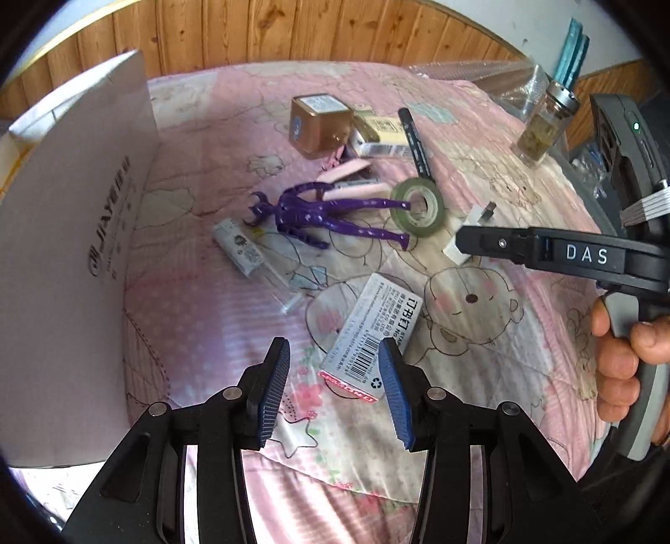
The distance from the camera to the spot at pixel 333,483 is 111 millimeters.
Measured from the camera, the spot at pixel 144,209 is 177 millimeters away.
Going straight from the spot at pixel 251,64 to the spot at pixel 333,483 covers 612 millimeters.
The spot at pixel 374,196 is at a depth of 200 millimeters.
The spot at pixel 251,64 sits 361 millimeters from the camera.
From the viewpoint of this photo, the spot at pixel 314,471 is 114 millimeters away.
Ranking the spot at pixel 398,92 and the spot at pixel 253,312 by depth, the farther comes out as the spot at pixel 398,92.
